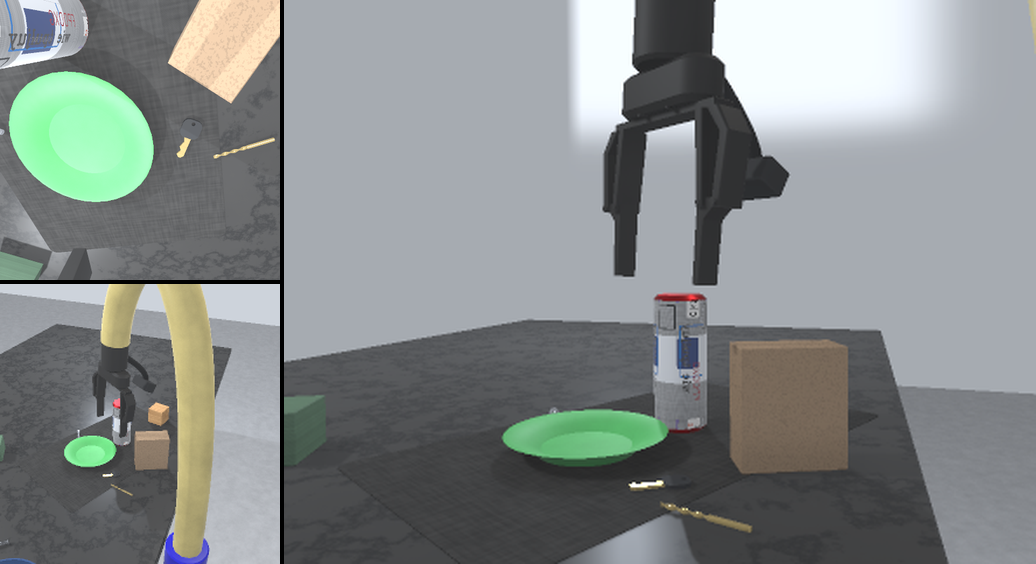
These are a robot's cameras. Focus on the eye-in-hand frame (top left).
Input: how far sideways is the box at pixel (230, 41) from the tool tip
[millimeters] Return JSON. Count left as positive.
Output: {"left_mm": -22}
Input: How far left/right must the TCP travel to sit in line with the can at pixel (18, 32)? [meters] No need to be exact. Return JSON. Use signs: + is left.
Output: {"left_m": 0.08}
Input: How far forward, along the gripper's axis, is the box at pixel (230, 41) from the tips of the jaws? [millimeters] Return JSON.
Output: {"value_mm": 49}
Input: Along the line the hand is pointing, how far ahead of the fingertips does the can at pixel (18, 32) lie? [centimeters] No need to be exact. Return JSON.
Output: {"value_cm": 5}
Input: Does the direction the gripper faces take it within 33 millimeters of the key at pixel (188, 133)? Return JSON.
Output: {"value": true}
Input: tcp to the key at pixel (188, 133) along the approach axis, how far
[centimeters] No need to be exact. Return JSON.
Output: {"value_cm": 15}
